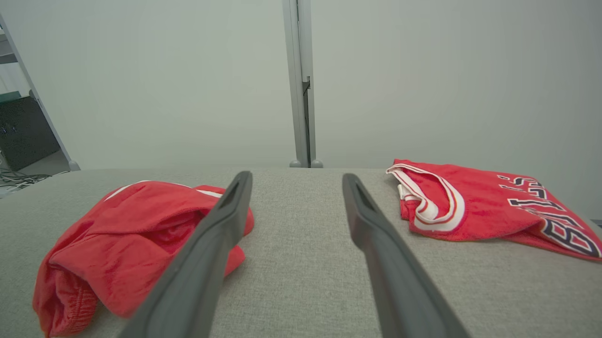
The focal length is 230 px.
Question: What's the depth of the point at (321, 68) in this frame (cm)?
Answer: From the lens, the point at (321, 68) is about 61 cm away.

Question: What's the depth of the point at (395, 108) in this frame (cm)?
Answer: From the lens, the point at (395, 108) is about 62 cm away.

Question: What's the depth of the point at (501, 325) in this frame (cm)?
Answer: From the lens, the point at (501, 325) is about 17 cm away.

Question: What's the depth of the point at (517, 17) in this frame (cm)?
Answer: From the lens, the point at (517, 17) is about 48 cm away.

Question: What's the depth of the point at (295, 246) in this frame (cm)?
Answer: From the lens, the point at (295, 246) is about 25 cm away.

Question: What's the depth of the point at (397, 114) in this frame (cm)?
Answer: From the lens, the point at (397, 114) is about 63 cm away.

